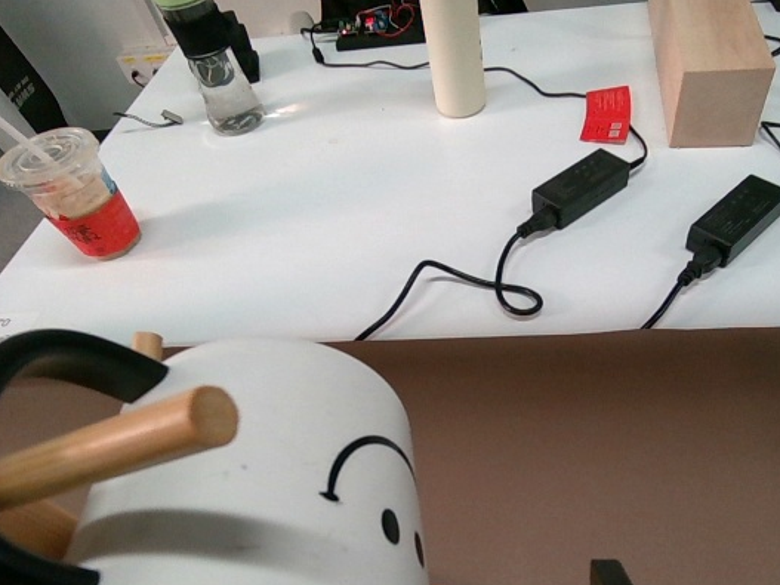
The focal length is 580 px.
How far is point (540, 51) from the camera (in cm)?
84.3
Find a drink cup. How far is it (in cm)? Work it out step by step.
Pixel: (73, 191)
Edges: (49, 222), (101, 163)
Size in the image = sqrt((101 - 49)^2 + (222 - 163)^2) = 79 px
True size: about 8.5 cm
Distance = focal length * true size / size in the image = 580 * 8.5 / 79 = 62.4 cm
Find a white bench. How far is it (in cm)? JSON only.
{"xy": [351, 191], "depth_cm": 68.2}
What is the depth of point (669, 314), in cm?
52.3
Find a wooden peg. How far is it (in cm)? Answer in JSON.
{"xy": [116, 443], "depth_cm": 8.8}
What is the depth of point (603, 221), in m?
0.61
